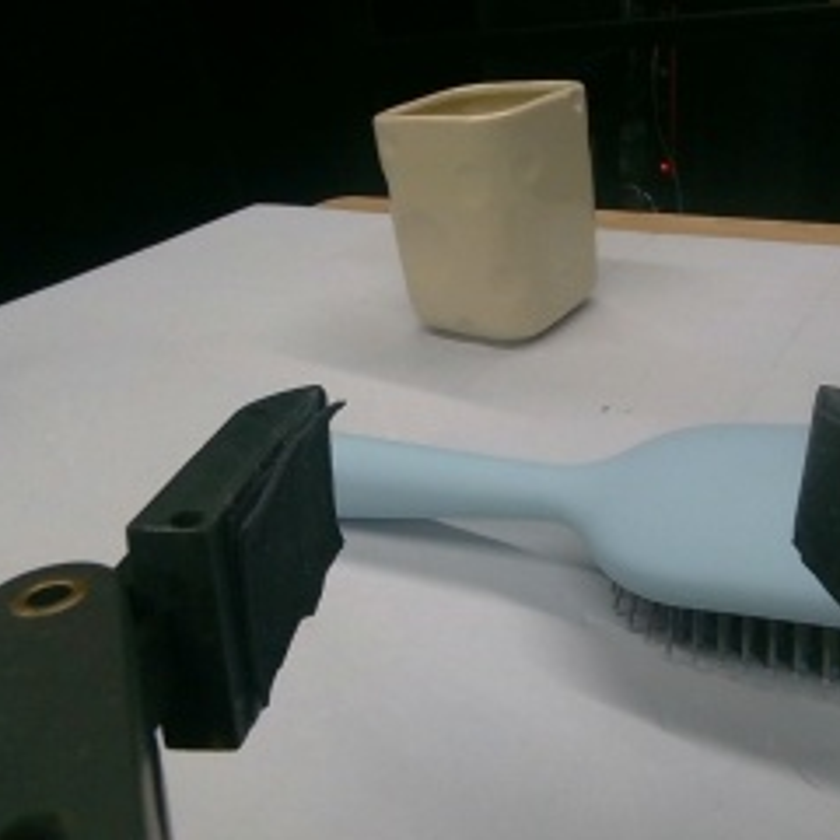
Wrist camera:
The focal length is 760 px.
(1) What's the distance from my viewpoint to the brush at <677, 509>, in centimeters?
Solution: 18.9
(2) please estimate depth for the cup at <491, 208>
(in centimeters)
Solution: 32.9
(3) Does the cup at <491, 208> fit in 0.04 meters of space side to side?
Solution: No.
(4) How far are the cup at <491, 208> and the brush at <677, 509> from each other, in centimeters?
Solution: 18.7
